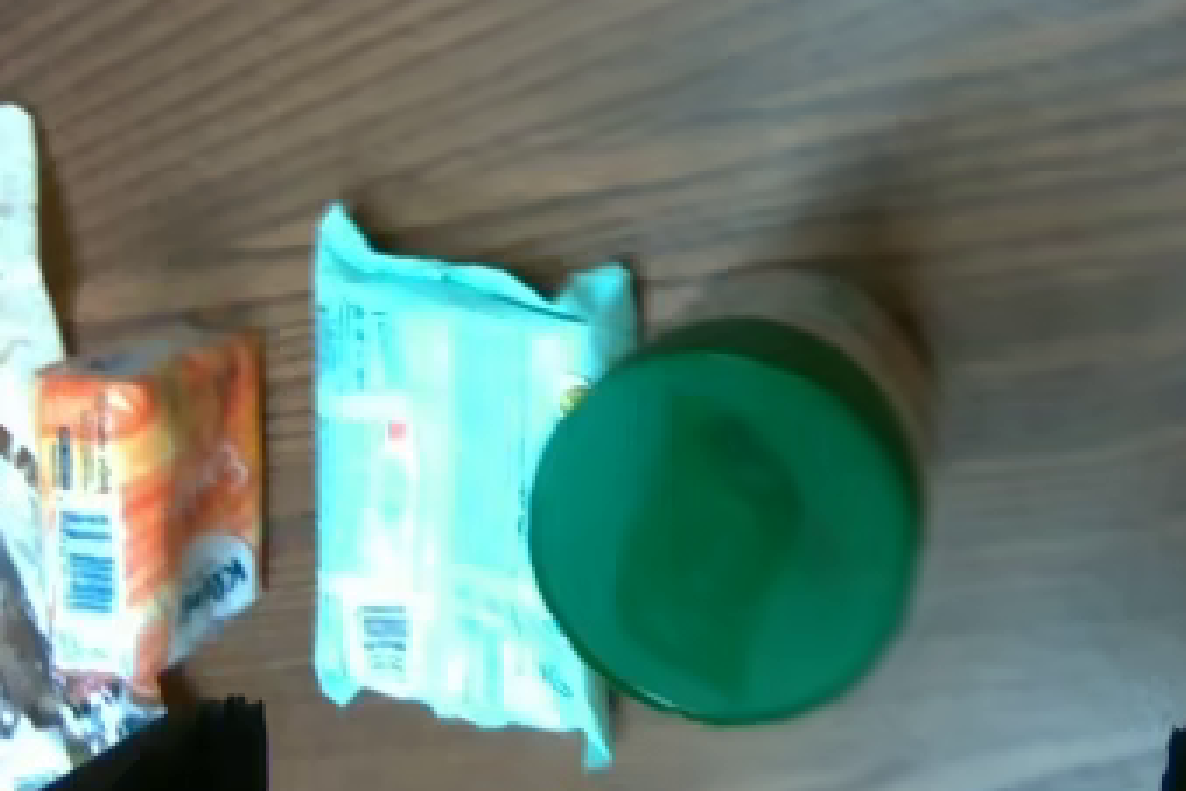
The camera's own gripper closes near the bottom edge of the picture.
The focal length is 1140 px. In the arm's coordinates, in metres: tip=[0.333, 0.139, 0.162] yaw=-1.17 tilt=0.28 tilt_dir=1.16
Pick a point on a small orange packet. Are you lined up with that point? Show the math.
Small orange packet: pixel (148, 411)
Spot straight below the gripper: (826, 449)
Offset right in the image ~ -0.154 m
Offset up in the image ~ -0.015 m, ignoring height (the point only appears above the landing spot because of the viewpoint)
Image right, in the arm's axes = (cos(yaw), sin(yaw)) = (cos(-1.17), sin(-1.17)) = (0.390, -0.921)
Image up, in the arm's axes = (-sin(yaw), cos(yaw)) = (0.921, 0.390)
Move = offset right * image right + offset up * image up = -0.154 * (0.390, -0.921) + (-0.015) * (0.921, 0.390) = (-0.074, 0.136) m
Target = tip + move = (0.333, 0.139) + (-0.074, 0.136) = (0.259, 0.275) m
Length of the move = sqrt((-0.074)**2 + 0.136**2) = 0.155 m
Lined up (within 0.02 m)? 0.155 >= 0.02, so no
